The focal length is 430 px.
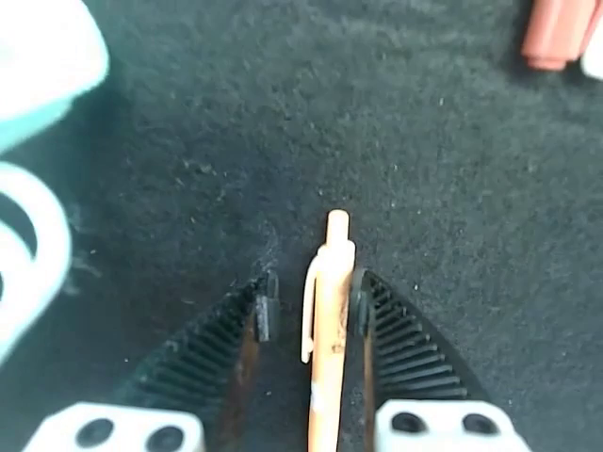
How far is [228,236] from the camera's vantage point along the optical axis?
0.442 ft

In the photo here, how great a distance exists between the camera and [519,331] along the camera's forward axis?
0.14 m

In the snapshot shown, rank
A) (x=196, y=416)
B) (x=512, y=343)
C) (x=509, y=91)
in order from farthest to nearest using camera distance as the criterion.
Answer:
(x=512, y=343) → (x=509, y=91) → (x=196, y=416)

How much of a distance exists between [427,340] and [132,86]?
0.10 meters

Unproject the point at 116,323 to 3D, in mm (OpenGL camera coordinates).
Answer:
(-65, -37, -153)

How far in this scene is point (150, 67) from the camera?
0.11m

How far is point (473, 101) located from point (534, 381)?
0.351ft

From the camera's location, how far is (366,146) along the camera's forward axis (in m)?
0.12

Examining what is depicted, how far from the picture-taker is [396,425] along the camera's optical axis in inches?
2.95

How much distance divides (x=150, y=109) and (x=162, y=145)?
10 millimetres

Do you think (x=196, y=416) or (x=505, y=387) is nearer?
(x=196, y=416)

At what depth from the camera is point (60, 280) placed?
0.15 m

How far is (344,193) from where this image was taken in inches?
4.95

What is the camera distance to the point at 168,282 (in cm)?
14.4

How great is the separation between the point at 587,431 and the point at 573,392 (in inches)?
0.97

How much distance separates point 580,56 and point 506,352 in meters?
0.10

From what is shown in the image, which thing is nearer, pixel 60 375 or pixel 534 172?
pixel 534 172

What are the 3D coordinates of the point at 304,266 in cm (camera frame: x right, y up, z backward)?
(0.2, -1.5, -13.8)

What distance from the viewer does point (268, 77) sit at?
0.11 m

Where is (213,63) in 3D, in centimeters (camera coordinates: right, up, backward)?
(-2.2, 4.0, -11.1)

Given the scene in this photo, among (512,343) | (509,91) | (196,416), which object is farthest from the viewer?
(512,343)

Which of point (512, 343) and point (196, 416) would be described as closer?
point (196, 416)
